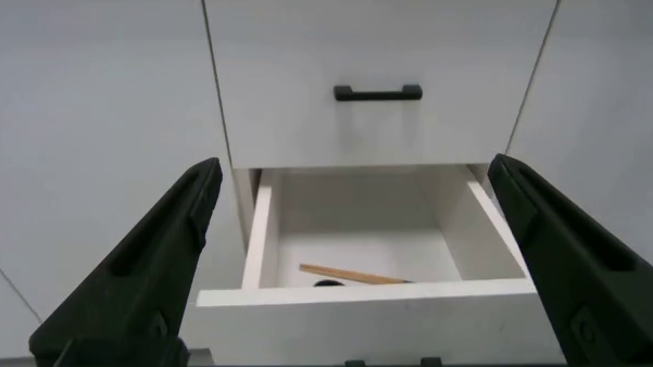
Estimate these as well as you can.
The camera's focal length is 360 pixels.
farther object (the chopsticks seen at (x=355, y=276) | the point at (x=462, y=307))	the chopsticks seen at (x=355, y=276)
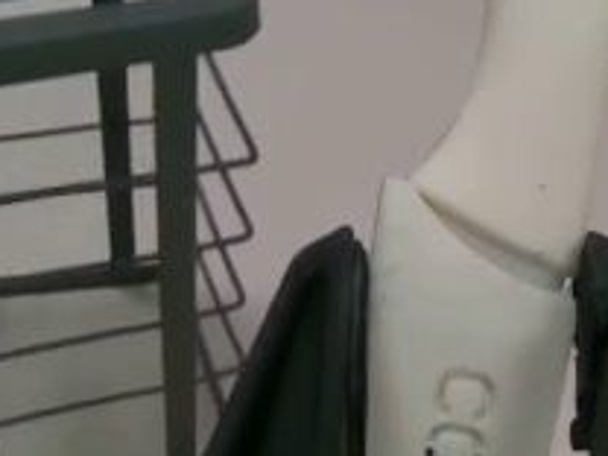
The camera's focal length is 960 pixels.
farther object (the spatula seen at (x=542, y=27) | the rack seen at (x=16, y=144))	the rack
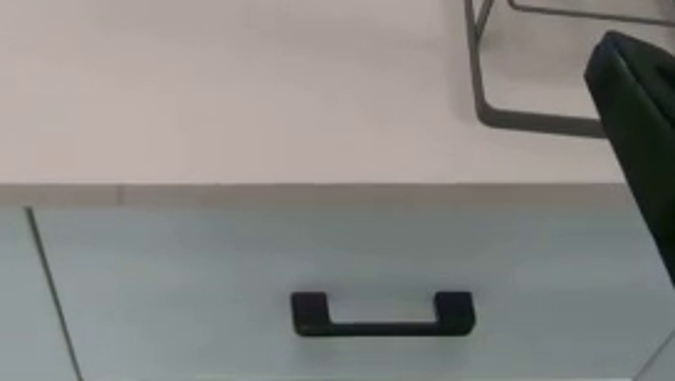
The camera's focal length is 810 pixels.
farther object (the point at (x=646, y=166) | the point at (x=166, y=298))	the point at (x=166, y=298)
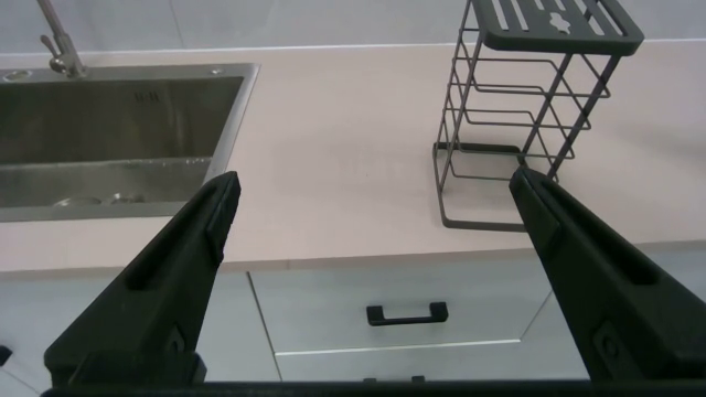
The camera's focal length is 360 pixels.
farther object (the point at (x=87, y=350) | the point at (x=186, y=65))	the point at (x=186, y=65)
